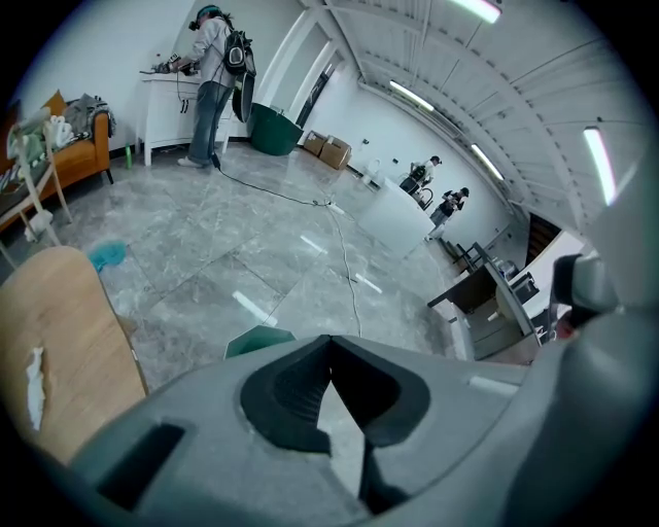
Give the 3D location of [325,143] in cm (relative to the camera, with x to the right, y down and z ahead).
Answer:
(-6.7, -282.0, 334.2)

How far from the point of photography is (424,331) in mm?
1158

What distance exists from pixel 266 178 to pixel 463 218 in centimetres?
597.5

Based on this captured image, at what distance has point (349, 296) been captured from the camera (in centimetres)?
101.8

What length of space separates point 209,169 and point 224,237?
3.176ft

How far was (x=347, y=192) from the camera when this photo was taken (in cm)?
260.0

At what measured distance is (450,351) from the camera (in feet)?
3.763

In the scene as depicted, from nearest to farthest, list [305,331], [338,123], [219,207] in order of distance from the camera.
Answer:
[305,331] < [219,207] < [338,123]

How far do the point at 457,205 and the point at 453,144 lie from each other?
2180 mm

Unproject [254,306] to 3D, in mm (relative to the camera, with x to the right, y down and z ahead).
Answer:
(-348, 231, 676)

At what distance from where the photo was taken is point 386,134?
3.873 m

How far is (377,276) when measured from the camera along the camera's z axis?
1.342 metres

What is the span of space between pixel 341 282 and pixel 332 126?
16.017 feet

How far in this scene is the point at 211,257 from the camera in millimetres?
705

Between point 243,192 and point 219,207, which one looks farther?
point 243,192

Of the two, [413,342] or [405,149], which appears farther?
[405,149]

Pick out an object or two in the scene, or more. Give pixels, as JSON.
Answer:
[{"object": "person", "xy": [215, 73]}]

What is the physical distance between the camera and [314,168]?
2.734 meters
